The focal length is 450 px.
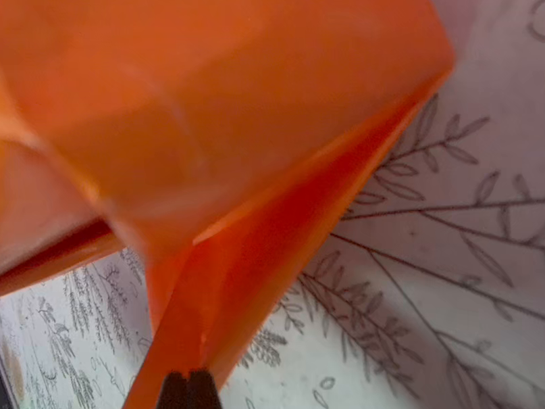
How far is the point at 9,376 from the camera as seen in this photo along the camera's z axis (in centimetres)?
40.9

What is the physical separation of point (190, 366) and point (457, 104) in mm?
73

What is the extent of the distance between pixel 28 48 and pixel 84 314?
0.724 feet

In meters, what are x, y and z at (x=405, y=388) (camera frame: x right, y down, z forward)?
(0.025, 0.034, 0.104)

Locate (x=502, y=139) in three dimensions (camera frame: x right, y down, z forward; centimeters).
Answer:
(3.7, -1.1, 8.2)

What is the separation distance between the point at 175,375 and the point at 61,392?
0.24 m

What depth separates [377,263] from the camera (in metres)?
0.10

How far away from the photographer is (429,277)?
96mm

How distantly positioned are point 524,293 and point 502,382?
0.053 feet

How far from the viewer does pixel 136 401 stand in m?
0.11

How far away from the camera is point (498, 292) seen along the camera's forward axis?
0.288 ft

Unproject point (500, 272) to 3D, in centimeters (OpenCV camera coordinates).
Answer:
(3.7, 1.0, 8.7)

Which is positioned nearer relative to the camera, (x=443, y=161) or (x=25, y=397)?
(x=443, y=161)

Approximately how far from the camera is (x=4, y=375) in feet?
1.41

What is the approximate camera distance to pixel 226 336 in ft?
0.35

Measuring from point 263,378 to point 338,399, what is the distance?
0.03m

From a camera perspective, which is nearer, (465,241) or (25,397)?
(465,241)

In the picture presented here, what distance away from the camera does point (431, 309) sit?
0.10 m

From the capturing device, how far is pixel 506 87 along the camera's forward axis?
8.0cm

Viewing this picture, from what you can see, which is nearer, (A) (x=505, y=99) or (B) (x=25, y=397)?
(A) (x=505, y=99)
